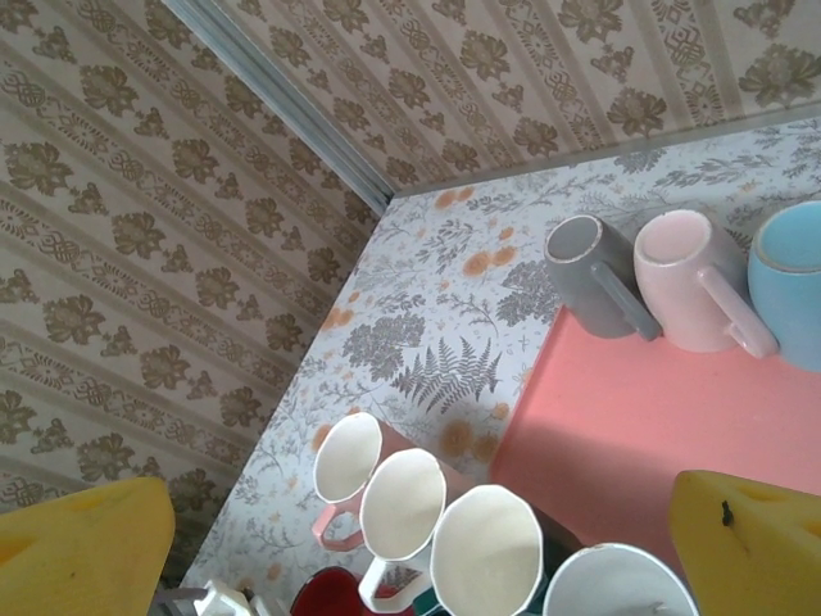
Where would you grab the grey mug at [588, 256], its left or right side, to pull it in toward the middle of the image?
left
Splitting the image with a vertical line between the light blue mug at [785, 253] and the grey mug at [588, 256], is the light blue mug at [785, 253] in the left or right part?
right
